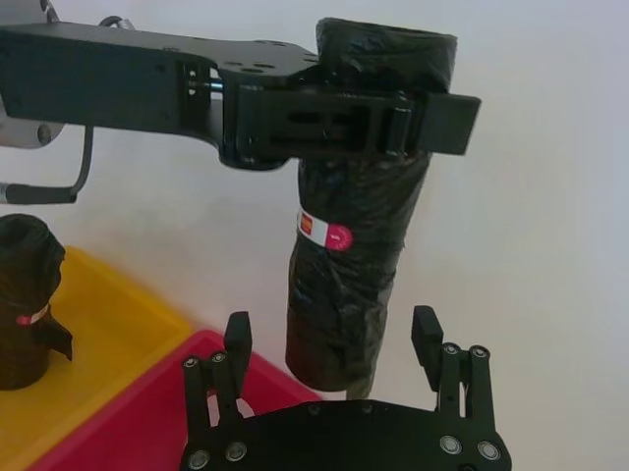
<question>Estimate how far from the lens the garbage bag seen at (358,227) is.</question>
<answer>Relative to the camera, the garbage bag seen at (358,227) sits at a depth of 13.6 cm.</answer>
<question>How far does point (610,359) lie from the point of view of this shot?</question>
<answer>In camera coordinates, point (610,359) has a depth of 25.0 cm.</answer>
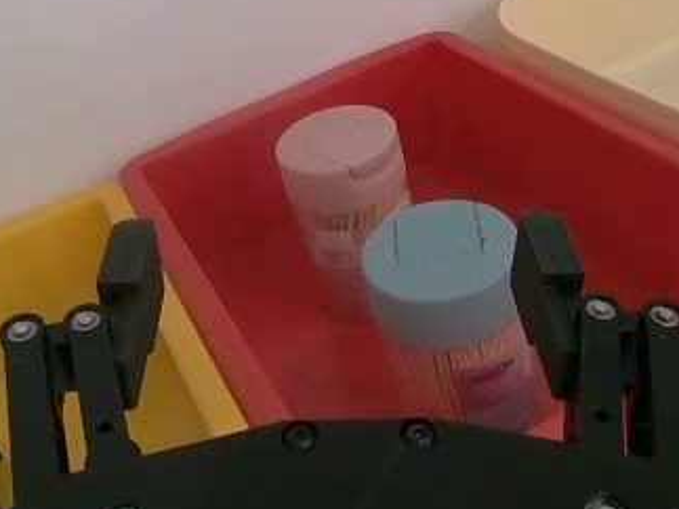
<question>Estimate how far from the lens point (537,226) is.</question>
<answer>Relative to the camera, point (537,226) sits at a depth of 16.8 cm.</answer>
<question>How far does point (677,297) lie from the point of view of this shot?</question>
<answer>In camera coordinates, point (677,297) has a depth of 32.0 cm.</answer>
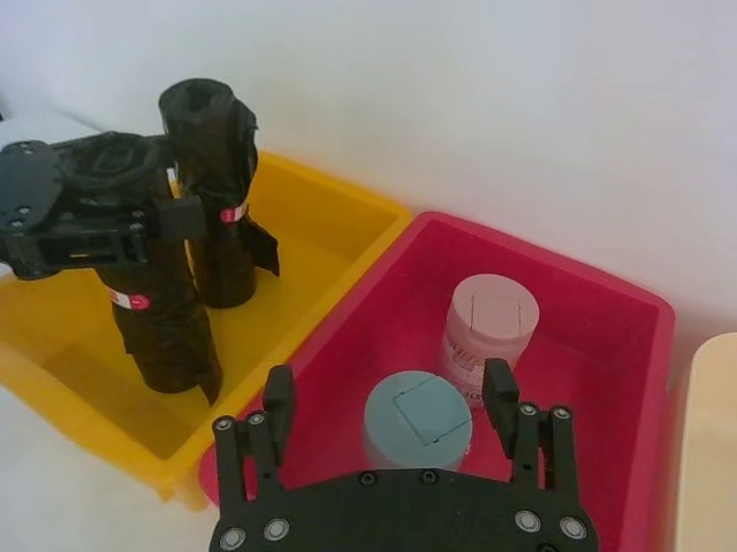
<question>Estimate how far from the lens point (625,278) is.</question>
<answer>Relative to the camera, point (625,278) sits at a depth of 30.4 cm.</answer>
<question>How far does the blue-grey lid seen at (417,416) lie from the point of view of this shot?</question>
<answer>In camera coordinates, the blue-grey lid seen at (417,416) has a depth of 20.4 cm.</answer>
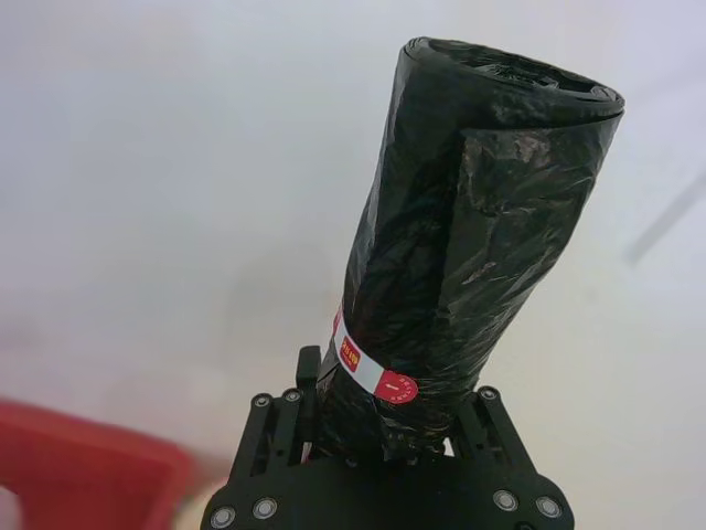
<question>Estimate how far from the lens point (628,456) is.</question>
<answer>Relative to the camera, point (628,456) sits at a depth of 28.0 cm.</answer>
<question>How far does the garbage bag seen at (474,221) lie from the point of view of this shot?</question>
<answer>In camera coordinates, the garbage bag seen at (474,221) has a depth of 7.8 cm.</answer>
